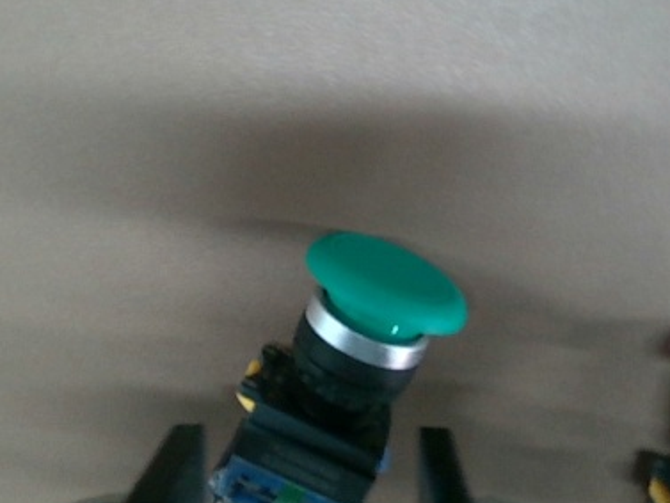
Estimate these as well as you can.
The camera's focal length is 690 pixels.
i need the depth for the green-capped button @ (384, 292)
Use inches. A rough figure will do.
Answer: Around 6 inches.
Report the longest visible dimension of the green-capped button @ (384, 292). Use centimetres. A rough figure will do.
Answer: Around 4 centimetres long.
